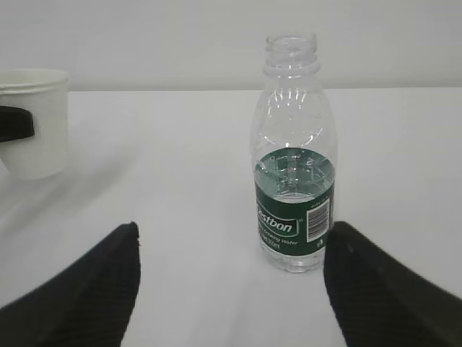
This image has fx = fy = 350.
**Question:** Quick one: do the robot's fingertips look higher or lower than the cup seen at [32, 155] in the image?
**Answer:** Lower.

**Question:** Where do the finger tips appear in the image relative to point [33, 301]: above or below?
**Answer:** Above.

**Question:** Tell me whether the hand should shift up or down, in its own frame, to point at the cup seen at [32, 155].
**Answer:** Down.

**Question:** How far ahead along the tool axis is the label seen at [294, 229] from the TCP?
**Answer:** 10.6 cm.

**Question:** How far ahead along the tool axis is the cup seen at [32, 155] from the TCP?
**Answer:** 18.0 cm.

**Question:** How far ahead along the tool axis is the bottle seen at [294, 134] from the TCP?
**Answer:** 10.9 cm.

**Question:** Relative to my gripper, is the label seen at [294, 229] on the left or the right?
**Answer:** Right.

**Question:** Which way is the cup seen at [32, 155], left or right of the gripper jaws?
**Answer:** Left.

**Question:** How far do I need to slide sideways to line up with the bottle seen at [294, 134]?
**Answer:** 4.3 cm to the right.

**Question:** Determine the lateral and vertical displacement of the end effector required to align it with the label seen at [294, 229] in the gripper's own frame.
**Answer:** 4.8 cm to the right, 7.4 cm down.

